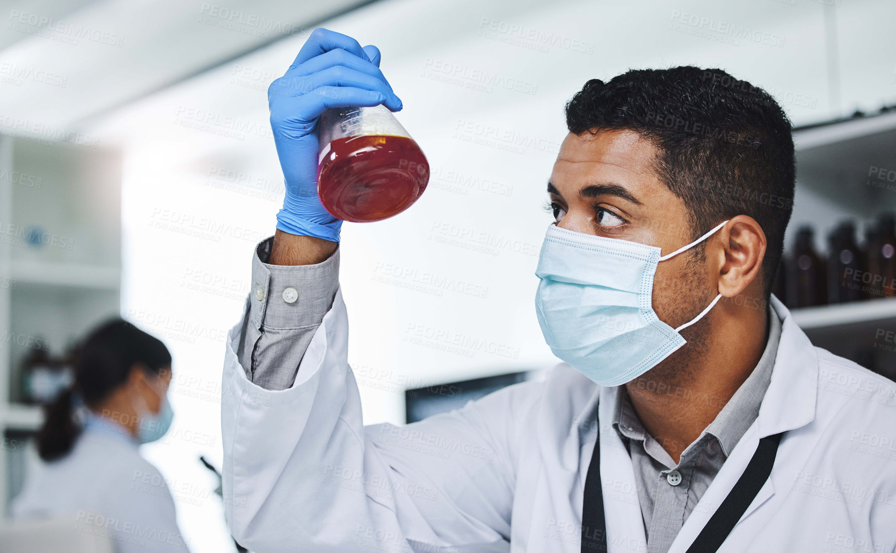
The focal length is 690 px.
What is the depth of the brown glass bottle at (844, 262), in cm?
199.6
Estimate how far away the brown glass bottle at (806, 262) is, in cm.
202.7
